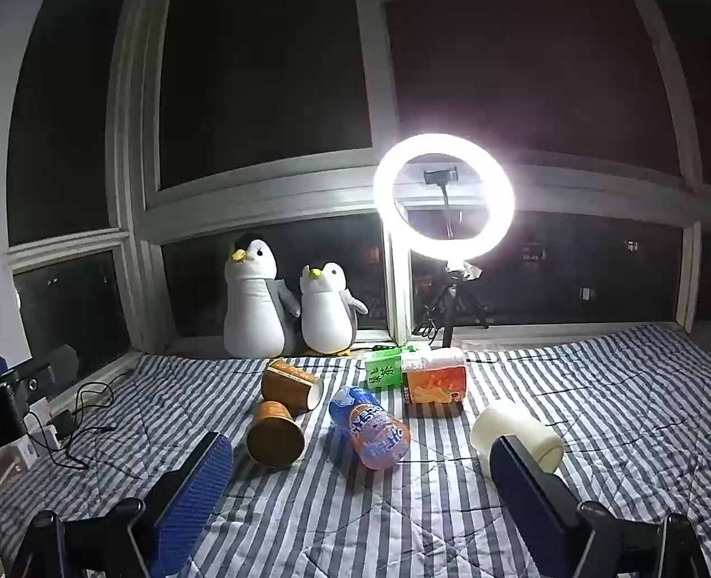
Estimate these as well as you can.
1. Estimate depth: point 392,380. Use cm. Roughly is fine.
About 59 cm from the camera.
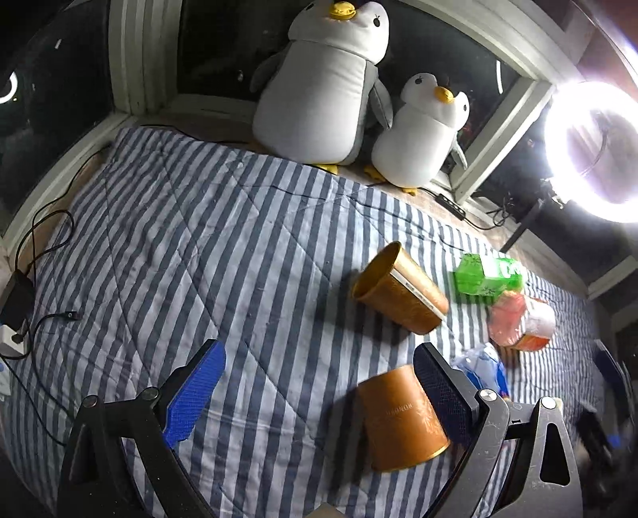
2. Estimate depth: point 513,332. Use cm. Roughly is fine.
About 25 cm from the camera.
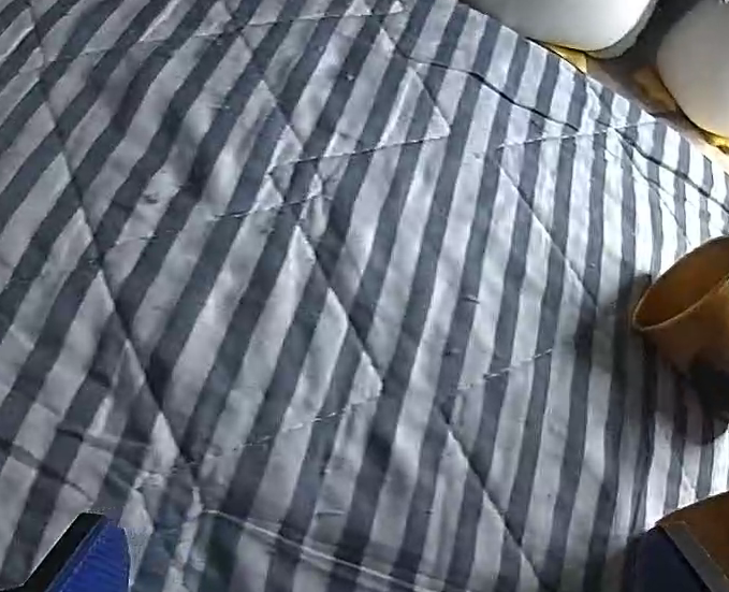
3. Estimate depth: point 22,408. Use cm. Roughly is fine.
About 21 cm from the camera.
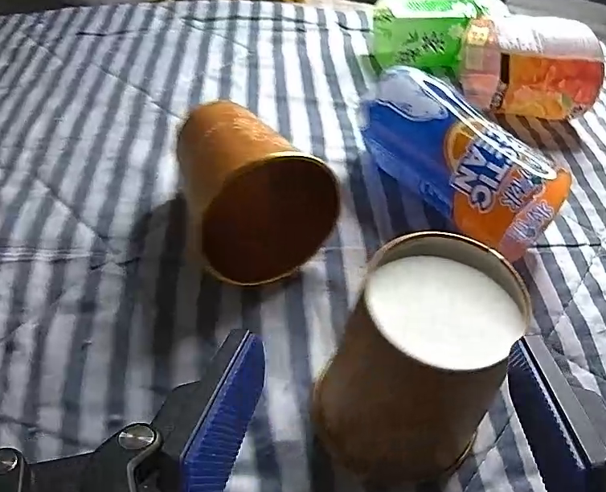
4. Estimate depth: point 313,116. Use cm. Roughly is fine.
About 35 cm from the camera.
